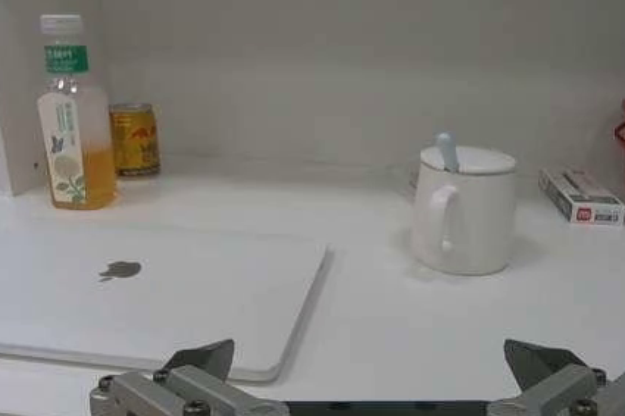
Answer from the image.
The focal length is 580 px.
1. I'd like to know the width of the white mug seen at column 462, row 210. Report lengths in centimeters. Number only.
8.6
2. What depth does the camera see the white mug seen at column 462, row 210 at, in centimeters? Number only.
48.0
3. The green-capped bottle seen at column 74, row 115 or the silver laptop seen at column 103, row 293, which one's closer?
silver laptop
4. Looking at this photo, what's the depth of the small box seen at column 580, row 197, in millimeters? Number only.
640
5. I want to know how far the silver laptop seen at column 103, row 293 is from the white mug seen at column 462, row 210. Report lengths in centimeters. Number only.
28.9
